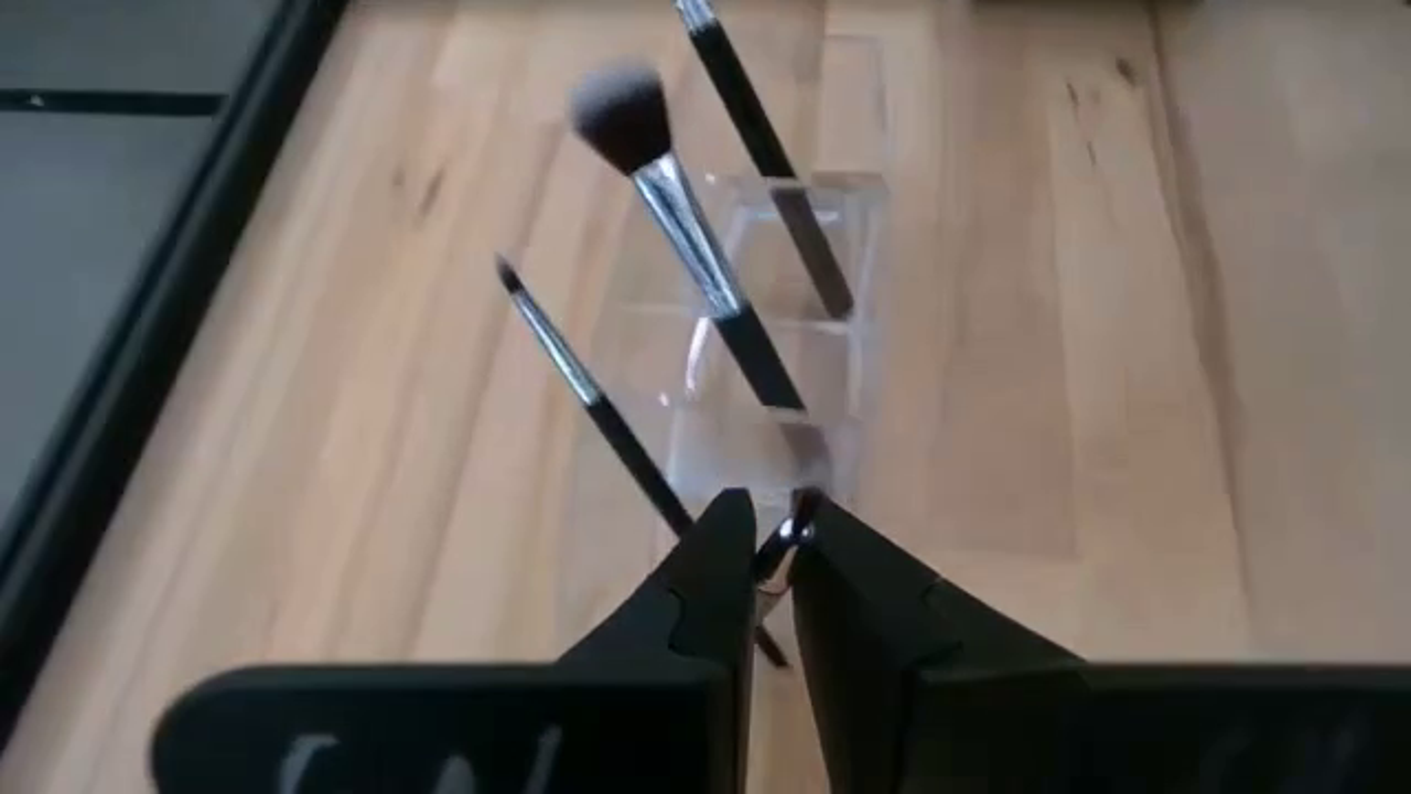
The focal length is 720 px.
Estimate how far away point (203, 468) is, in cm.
26.1
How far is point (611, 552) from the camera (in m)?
0.232
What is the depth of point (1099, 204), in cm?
26.4
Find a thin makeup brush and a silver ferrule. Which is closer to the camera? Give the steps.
Thin makeup brush: pixel (713, 45), depth: about 21.6 cm
Silver ferrule: pixel (664, 186), depth: about 18.0 cm
Comparison: 18.0 < 21.6
Closer: silver ferrule
